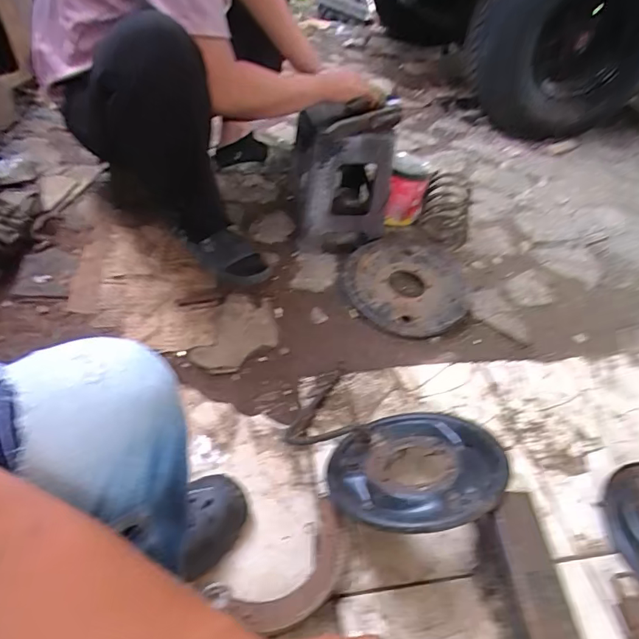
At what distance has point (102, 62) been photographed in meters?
0.76

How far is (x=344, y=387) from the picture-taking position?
0.92 m

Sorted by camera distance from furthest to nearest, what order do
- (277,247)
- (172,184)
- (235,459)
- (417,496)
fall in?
(277,247) > (172,184) > (235,459) > (417,496)

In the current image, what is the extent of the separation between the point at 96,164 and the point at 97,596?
4.129ft

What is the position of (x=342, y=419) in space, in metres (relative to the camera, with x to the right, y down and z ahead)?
(0.044, 0.186, 0.871)

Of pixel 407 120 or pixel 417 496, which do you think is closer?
pixel 417 496

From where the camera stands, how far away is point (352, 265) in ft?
3.77

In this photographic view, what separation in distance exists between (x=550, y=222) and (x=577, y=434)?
0.78 meters

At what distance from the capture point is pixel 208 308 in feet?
3.25

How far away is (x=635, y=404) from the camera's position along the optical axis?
964mm

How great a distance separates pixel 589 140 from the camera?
6.114 ft

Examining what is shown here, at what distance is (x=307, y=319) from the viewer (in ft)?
3.47

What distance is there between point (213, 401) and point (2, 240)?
0.54 meters

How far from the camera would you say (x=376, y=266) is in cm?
114.1

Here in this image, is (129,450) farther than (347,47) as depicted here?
No

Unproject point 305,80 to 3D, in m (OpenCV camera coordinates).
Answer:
(-0.030, -0.518, 1.013)

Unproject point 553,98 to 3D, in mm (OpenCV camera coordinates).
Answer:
(863, -816, 1721)

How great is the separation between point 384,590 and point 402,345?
490mm

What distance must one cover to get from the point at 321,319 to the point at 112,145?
1.769ft

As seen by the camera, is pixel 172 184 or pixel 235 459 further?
pixel 172 184

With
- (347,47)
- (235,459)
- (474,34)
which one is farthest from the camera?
(347,47)

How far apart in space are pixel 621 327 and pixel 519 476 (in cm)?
54.8

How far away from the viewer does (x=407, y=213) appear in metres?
1.29
